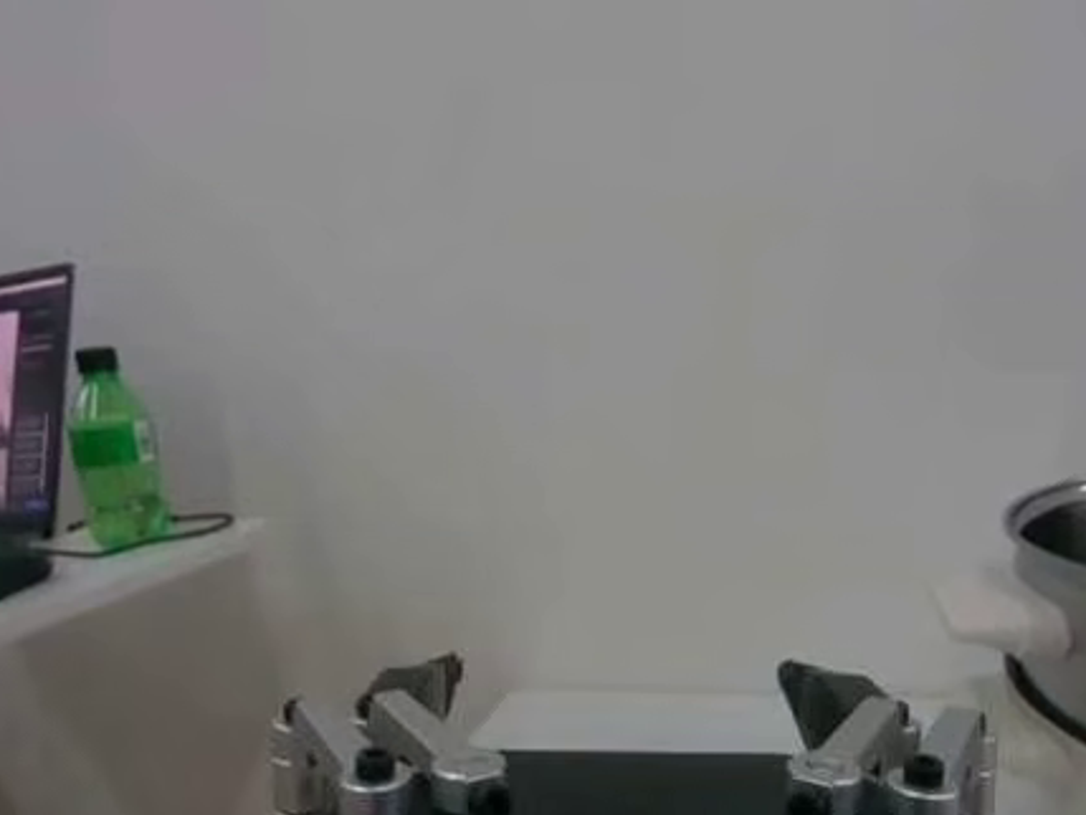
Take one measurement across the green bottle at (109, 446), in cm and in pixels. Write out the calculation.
True size ~ 6.1 cm
Edges: (73, 455), (149, 437)
Size in the image = sqrt((149 - 73)**2 + (455 - 437)**2) = 78 px
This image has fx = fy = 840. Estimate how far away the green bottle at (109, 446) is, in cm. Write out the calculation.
Distance from the camera = focal length * true size / size in the image = 840 * 6.1 / 78 = 65.7 cm
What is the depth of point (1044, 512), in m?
0.445
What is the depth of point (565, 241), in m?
0.744
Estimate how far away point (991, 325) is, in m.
0.654
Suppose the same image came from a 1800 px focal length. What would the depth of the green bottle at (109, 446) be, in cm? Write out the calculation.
Distance from the camera = focal length * true size / size in the image = 1800 * 6.1 / 78 = 140.8 cm
